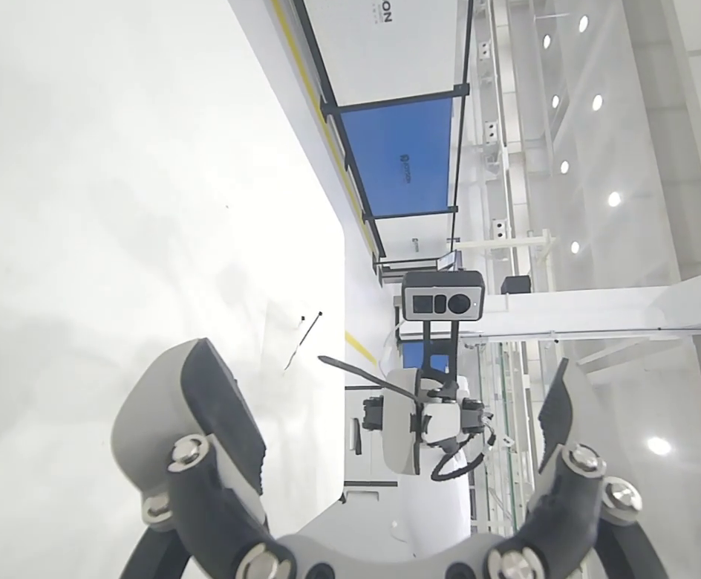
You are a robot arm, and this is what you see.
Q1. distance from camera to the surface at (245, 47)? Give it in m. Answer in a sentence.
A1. From where the picture was taken, the surface at (245, 47) is about 0.41 meters away.

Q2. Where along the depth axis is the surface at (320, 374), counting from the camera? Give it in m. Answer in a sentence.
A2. In this image, the depth of the surface at (320, 374) is roughly 0.57 meters.

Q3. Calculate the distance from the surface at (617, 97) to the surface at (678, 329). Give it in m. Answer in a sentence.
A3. The actual distance between the surface at (617, 97) and the surface at (678, 329) is close to 2.66 meters.

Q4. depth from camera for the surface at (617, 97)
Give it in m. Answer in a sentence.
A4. The distance from the camera to the surface at (617, 97) comes out to 3.53 meters.

